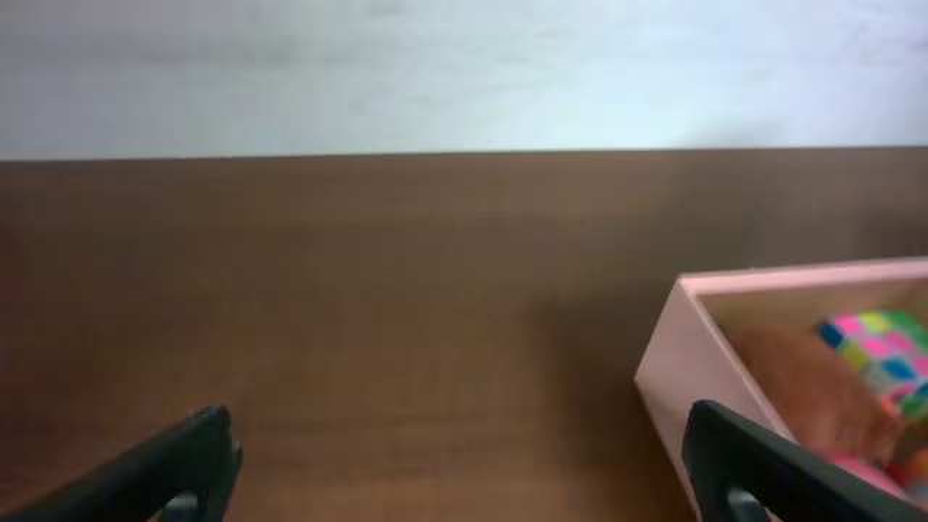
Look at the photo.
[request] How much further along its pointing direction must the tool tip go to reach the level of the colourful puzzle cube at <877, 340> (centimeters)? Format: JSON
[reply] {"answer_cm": 18.0}
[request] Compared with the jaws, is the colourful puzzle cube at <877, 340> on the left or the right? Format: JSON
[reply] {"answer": "right"}
